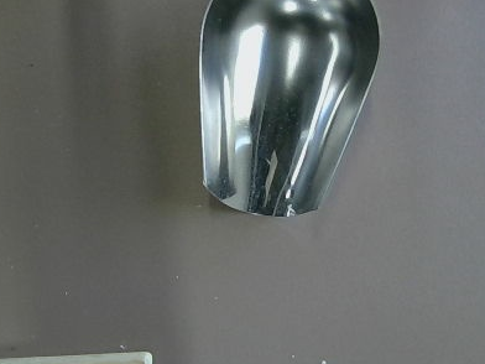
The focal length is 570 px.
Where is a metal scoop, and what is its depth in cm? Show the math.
Location: (290, 34)
Opposite edges: (201, 48), (377, 48)
Size in the image = 377 - 201 = 176 px
Actual size ~ 9.5 cm
Depth = focal length * actual size / size in the image = 570 * 9.5 / 176 = 30.8 cm
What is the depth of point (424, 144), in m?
0.345
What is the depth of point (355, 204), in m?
0.345
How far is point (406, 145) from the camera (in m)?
0.345
